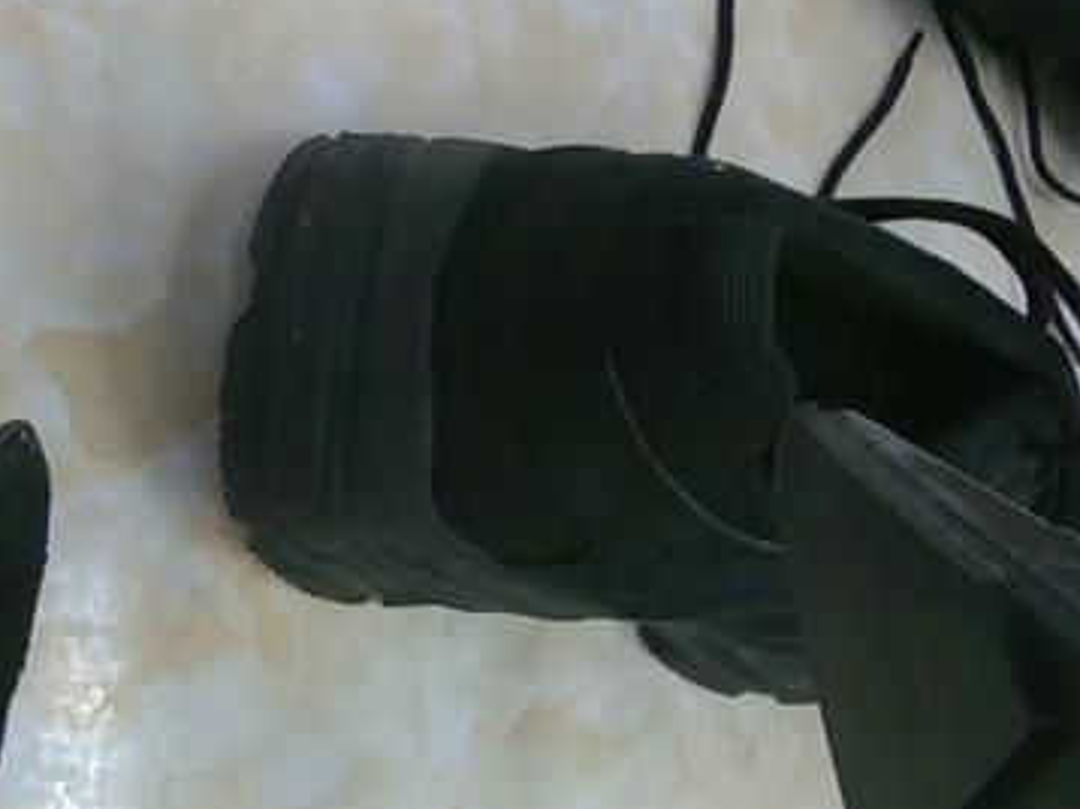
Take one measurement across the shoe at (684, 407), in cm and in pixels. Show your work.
Actual size ≈ 8.4 cm
Edge pixels: (645, 631), (728, 167)
Size in pixels = √((728 - 645)² + (631 - 167)²) = 471 px
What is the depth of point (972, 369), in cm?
24.2
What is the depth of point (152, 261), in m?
0.249
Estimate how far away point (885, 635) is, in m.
0.115
